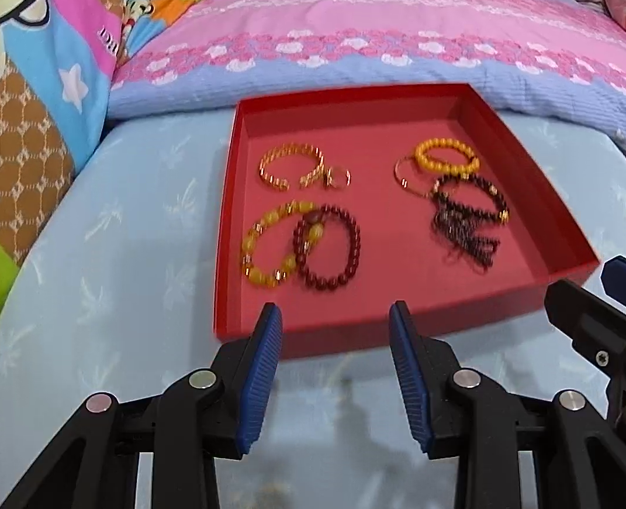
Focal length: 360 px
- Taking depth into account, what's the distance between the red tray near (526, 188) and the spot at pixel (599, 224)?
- 9.3 centimetres
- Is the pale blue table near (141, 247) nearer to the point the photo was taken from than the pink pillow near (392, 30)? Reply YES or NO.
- YES
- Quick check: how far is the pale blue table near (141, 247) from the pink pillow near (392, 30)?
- 45.4 centimetres
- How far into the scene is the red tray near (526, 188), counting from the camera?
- 25.2 centimetres
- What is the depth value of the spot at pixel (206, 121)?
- 39.1 centimetres
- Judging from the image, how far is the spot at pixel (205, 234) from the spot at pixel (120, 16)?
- 43.6 centimetres
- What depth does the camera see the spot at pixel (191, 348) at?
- 22.8 centimetres
